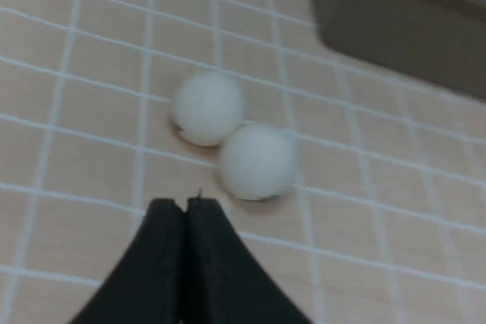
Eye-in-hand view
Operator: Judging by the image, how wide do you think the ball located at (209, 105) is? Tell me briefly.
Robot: Just about 3.6 cm.
